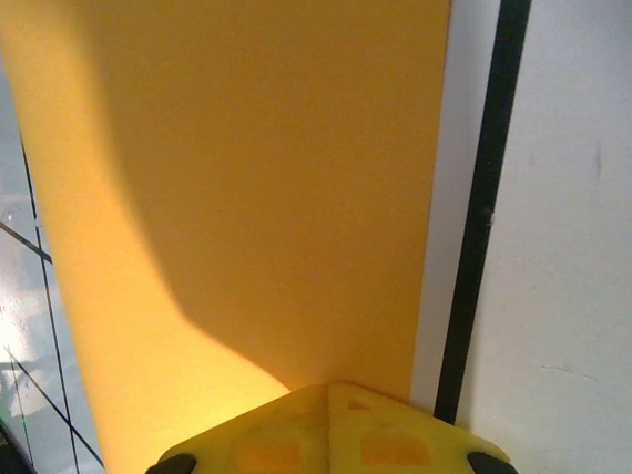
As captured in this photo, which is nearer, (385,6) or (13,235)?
(385,6)

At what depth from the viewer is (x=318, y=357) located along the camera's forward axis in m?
0.09

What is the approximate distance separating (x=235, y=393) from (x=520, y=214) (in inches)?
3.34

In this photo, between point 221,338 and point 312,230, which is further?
point 221,338

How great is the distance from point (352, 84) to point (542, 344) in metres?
0.05

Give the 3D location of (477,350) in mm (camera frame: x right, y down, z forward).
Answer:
(26, 18, 69)

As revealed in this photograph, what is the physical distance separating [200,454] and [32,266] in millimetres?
200

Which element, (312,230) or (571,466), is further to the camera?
(312,230)

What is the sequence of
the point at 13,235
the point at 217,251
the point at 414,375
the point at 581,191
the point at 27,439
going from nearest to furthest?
the point at 581,191
the point at 414,375
the point at 217,251
the point at 13,235
the point at 27,439

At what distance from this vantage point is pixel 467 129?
0.06m

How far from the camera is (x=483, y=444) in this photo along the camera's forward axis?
0.07 m

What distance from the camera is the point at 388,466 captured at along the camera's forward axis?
0.06 m

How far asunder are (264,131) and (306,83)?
1.4cm

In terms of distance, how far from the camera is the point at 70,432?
24.0 centimetres

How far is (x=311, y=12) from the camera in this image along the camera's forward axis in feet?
0.24

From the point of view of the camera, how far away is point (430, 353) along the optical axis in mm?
75

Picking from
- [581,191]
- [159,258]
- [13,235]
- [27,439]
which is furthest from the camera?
[27,439]

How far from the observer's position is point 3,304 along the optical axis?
277mm

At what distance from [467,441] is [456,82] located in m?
0.05

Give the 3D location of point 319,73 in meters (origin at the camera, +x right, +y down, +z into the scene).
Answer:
(0.001, -0.028, 0.076)

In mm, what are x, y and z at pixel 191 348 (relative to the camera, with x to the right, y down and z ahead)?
(-35, 31, 122)

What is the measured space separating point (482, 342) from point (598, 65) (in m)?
0.04

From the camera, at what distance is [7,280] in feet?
0.85
